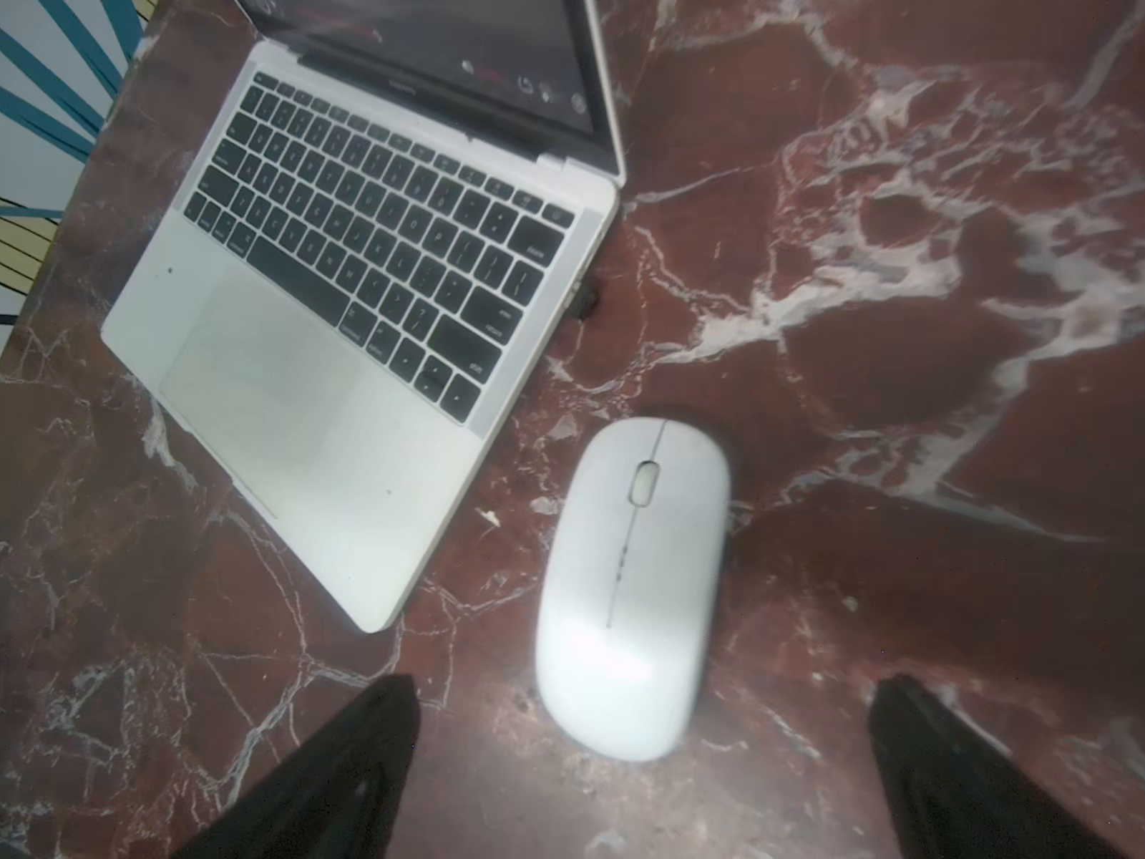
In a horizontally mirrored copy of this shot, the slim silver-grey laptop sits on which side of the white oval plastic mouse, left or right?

right

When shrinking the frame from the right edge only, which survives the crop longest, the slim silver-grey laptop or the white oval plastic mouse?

the slim silver-grey laptop

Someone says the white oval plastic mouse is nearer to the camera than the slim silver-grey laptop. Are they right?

yes

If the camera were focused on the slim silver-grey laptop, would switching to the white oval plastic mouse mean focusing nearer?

yes

